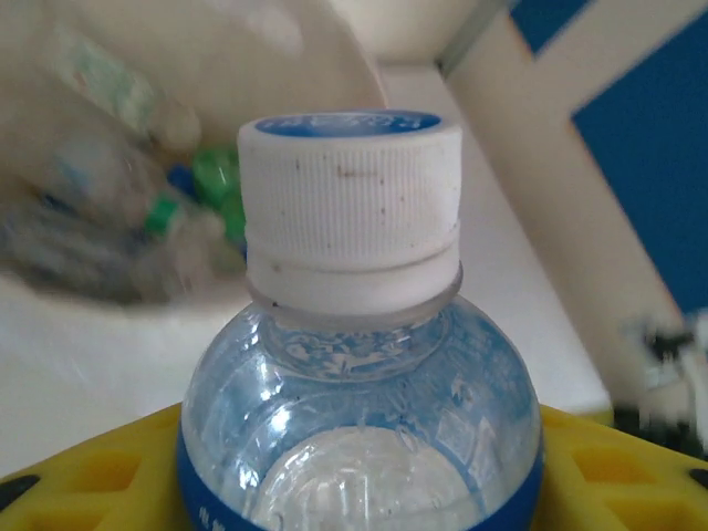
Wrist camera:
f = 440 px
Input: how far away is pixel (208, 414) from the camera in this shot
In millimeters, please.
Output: The camera is 71 millimeters from pixel (208, 414).
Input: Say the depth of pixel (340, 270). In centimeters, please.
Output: I'd say 6.6 centimeters.
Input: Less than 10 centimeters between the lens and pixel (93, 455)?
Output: yes
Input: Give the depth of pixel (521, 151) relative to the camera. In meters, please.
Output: I'd say 0.767 meters.
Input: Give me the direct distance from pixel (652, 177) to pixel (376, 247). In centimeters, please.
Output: 69.7 centimeters or so.
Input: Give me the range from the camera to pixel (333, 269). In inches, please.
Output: Close to 2.6 inches.
